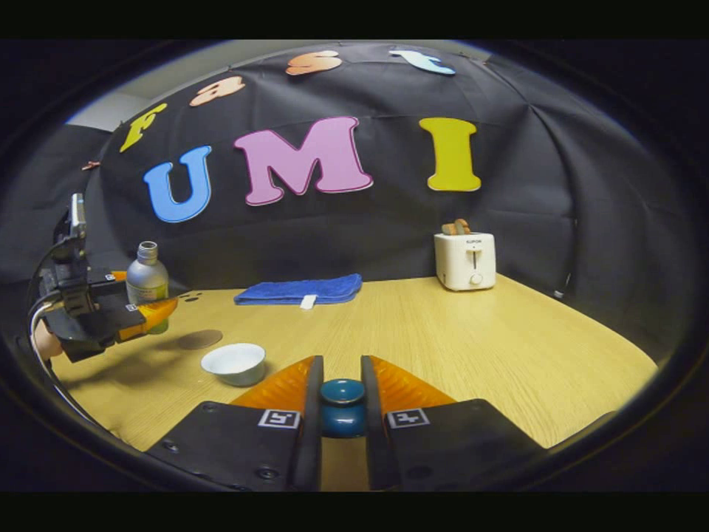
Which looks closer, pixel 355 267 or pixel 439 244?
pixel 439 244

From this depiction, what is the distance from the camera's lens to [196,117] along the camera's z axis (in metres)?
0.564

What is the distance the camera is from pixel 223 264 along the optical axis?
0.752m

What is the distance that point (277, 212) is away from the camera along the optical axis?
0.673 m

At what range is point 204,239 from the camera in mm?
721

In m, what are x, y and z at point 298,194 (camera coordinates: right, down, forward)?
(-0.163, -0.238, 0.648)

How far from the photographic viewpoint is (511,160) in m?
0.522

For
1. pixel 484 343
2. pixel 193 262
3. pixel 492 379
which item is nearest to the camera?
pixel 492 379

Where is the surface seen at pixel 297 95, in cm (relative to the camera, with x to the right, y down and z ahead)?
(-16.8, -61.1, 54.0)

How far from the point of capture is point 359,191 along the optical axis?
632 mm

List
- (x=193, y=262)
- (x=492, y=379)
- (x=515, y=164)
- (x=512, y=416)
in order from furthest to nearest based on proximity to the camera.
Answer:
(x=193, y=262) → (x=515, y=164) → (x=492, y=379) → (x=512, y=416)

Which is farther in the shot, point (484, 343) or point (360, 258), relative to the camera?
point (360, 258)

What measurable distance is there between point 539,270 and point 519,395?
63.4 centimetres

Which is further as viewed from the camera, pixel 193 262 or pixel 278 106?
pixel 193 262

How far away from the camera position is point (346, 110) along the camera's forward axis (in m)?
0.549

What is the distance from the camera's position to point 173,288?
2.421ft

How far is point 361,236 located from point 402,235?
121 millimetres

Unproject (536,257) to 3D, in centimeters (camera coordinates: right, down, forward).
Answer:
(58.5, -3.6, 59.0)

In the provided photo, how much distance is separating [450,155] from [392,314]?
19.97 inches

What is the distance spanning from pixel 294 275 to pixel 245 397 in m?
0.678

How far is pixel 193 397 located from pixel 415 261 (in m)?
0.667

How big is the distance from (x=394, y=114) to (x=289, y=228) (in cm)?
50.5

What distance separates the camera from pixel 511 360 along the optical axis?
0.736 ft
